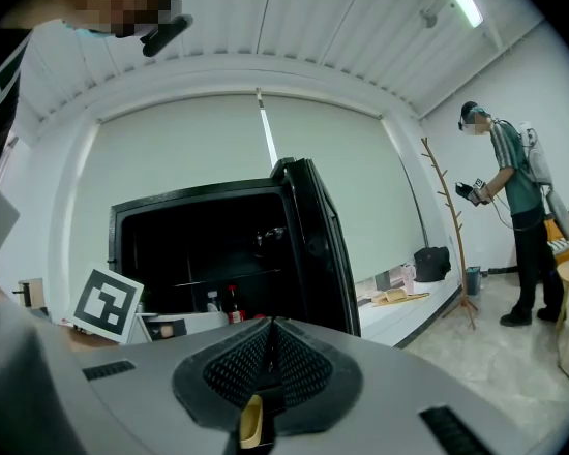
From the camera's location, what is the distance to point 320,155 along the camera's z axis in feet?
4.264

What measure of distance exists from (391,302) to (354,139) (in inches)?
63.51

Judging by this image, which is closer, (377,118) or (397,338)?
(397,338)

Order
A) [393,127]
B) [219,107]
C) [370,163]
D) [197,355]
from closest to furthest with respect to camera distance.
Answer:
1. [197,355]
2. [219,107]
3. [370,163]
4. [393,127]

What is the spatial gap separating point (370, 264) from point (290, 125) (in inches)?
55.17

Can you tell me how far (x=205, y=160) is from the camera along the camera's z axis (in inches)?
40.13

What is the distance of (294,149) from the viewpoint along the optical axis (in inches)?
48.74

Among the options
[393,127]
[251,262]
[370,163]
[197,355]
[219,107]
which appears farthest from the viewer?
[393,127]

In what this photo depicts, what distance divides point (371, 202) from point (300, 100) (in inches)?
51.11

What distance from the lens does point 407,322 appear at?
90.3 centimetres

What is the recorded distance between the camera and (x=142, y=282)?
234mm

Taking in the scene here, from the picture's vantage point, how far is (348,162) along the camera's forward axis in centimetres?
138.2

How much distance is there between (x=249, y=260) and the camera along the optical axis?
0.542 meters

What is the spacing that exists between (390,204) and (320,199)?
159.3 centimetres

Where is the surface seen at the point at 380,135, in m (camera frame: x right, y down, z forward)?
(1.243, -1.194, 1.717)

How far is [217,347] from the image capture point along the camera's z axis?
6.2 centimetres

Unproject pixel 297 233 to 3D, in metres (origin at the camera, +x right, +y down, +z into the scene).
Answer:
(0.023, 0.010, 0.271)

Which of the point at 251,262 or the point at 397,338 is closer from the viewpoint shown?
the point at 251,262

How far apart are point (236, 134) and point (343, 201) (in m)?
1.031

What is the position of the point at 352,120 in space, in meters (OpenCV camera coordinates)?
(0.819, -1.286, 1.613)

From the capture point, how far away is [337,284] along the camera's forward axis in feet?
0.676

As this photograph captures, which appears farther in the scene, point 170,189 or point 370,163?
point 370,163

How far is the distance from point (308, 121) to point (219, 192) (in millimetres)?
1535
